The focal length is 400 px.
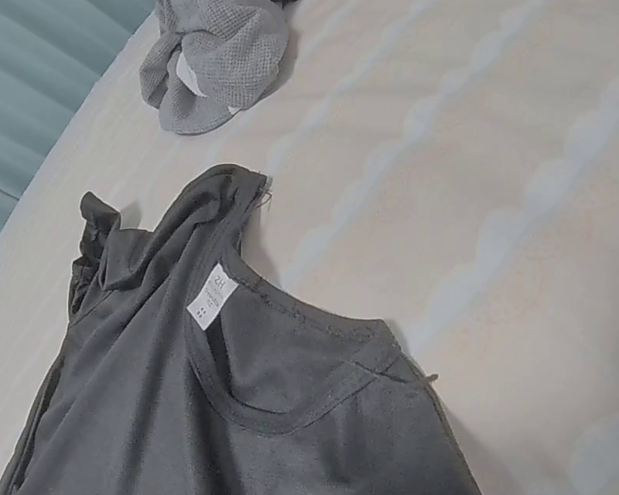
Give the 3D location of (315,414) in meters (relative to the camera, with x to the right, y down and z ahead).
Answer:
(0.004, 0.067, 0.153)

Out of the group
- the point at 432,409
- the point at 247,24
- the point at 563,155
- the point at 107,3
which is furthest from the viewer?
the point at 107,3

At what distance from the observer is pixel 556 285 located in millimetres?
129

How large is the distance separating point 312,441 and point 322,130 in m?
0.178

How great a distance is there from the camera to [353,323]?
0.166 metres

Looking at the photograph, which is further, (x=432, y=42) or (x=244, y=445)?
(x=432, y=42)

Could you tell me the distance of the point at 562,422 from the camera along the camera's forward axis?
0.353 ft

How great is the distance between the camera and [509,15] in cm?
20.0

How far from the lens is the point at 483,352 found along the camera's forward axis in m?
0.133

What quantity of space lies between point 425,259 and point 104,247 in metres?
0.270

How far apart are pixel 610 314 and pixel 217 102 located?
0.317m

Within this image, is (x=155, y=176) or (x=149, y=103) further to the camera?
(x=149, y=103)

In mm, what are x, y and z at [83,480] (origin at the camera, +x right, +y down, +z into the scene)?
(-157, 161, 221)

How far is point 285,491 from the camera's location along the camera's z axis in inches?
5.70

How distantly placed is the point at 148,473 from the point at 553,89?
0.281m

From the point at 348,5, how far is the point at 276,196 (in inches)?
7.31

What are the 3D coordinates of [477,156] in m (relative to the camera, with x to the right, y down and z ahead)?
(0.073, -0.041, 0.173)

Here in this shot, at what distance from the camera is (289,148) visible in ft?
0.847

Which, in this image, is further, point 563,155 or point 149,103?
point 149,103

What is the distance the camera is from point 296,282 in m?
0.200

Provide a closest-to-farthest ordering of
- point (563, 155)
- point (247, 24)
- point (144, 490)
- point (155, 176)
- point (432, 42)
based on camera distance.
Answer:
1. point (563, 155)
2. point (144, 490)
3. point (432, 42)
4. point (247, 24)
5. point (155, 176)

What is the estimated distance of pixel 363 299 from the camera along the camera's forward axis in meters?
0.173

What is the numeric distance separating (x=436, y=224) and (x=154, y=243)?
6.99 inches
